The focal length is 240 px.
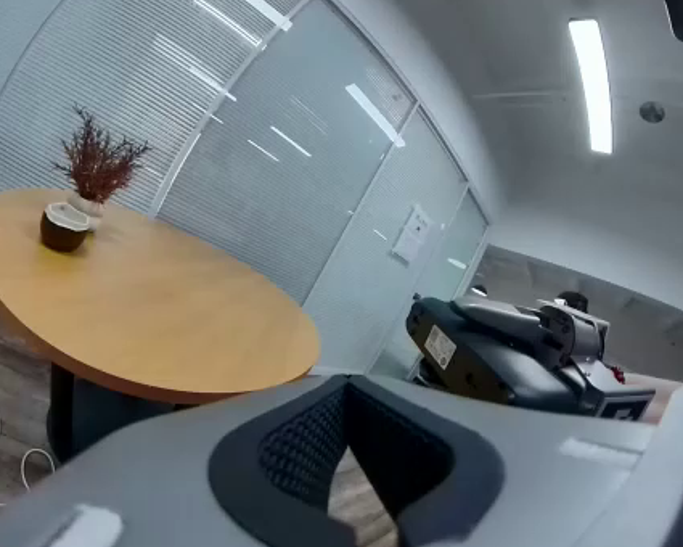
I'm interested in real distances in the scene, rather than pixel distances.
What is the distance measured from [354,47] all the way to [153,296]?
1.721 m

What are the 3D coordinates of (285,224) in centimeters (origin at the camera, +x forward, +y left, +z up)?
(138.8, 33.2, 28.7)

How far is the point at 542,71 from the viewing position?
1.351 m

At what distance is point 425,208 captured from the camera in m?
2.017

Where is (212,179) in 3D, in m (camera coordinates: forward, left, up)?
(1.086, 0.647, 0.464)

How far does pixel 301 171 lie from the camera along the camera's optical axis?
1.323 metres

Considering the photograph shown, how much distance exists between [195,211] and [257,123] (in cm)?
55.6

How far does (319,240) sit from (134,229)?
105.0 centimetres

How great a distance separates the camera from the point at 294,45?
101.2cm

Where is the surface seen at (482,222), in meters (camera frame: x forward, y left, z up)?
(2.742, -1.789, 0.632)

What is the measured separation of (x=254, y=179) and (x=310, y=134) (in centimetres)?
42.1

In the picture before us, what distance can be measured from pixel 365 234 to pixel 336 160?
1.883 ft

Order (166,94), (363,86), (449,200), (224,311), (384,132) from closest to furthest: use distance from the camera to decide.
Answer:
(224,311)
(166,94)
(363,86)
(384,132)
(449,200)

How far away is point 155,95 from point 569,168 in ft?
12.702

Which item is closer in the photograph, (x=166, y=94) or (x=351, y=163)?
(x=166, y=94)

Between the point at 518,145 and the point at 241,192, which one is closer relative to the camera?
the point at 241,192

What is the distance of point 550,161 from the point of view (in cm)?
220.8

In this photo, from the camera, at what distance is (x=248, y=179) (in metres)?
1.182

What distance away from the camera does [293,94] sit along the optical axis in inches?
44.34

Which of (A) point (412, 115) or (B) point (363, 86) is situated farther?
(A) point (412, 115)

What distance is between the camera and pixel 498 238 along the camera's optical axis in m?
2.810

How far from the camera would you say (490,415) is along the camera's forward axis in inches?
2.64

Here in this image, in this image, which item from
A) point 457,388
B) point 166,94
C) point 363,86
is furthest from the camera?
point 363,86
